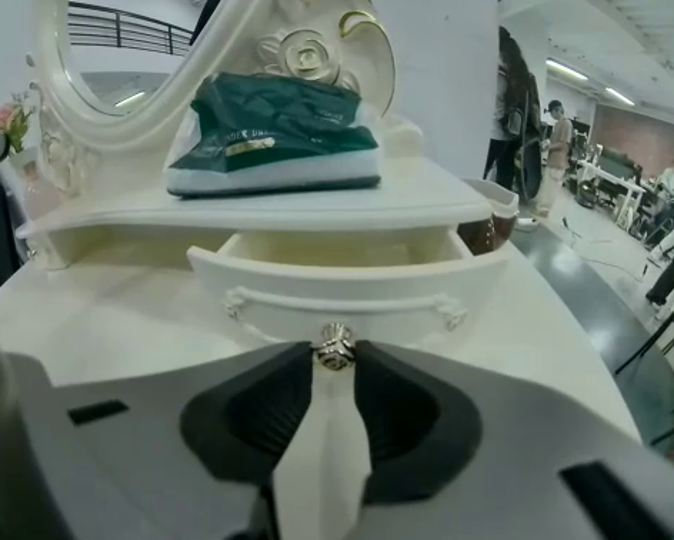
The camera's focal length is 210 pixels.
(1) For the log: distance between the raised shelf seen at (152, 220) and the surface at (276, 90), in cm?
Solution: about 14.3 cm
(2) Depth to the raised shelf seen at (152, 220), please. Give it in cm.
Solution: about 13.6 cm
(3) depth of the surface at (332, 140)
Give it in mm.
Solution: about 118 mm
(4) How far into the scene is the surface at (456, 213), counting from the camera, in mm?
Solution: about 118 mm
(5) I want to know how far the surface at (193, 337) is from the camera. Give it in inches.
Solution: about 6.3 in
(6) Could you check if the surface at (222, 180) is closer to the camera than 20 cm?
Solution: yep
